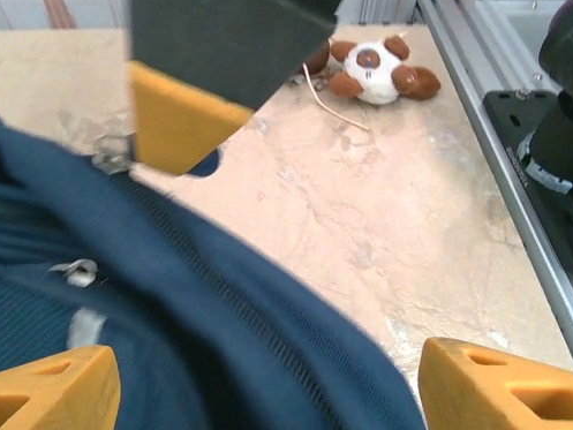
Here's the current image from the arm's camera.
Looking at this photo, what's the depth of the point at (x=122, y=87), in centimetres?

About 44.7 cm from the camera.

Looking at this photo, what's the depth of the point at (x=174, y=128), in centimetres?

About 12.8 cm from the camera.

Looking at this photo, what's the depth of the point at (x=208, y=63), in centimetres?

About 11.6 cm from the camera.

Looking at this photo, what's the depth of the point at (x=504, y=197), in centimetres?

About 37.6 cm from the camera.

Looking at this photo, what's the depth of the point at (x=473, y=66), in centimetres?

About 47.9 cm from the camera.

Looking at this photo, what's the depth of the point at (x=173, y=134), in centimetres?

About 13.0 cm from the camera.

